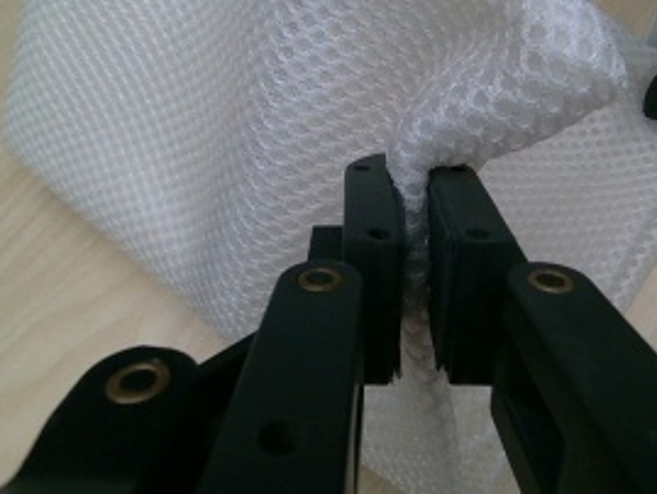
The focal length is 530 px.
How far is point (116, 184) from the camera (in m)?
0.17
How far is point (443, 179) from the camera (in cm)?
9.6
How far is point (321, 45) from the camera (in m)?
0.11
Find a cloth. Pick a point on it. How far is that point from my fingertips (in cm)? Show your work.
Where the fingertips would meet: pixel (416, 231), depth: about 11.2 cm
Cloth: pixel (262, 42), depth: about 12.4 cm
Forward = object depth - fingertip depth = 12.4 - 11.2 = 1.2 cm
Right of the fingertips: about -3.5 cm
Down from the fingertips: about -4.3 cm
Distance = sqrt(forward^2 + right^2 + down^2) = sqrt(1.2^2 + (-3.5)^2 + (-4.3)^2) = 5.7 cm
